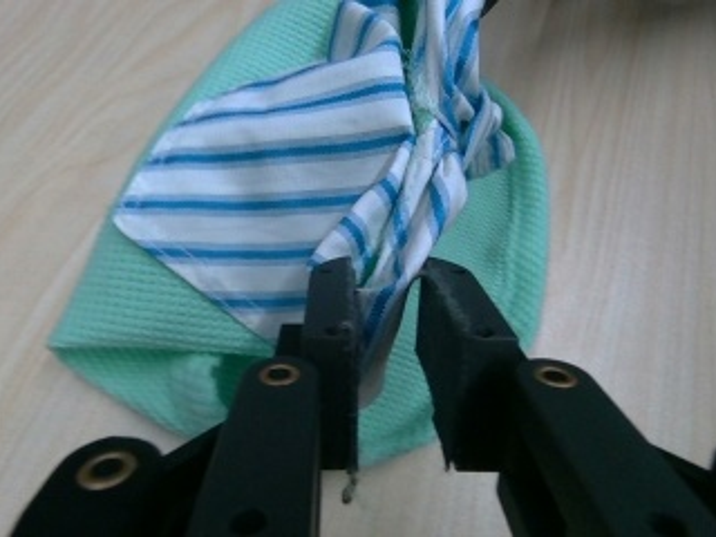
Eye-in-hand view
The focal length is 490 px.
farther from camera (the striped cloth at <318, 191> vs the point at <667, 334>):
point at <667, 334>
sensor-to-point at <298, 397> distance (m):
0.066
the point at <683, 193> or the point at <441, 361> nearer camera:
point at <441, 361>
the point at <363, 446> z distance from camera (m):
0.143
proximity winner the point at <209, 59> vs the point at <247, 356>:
point at <247, 356>
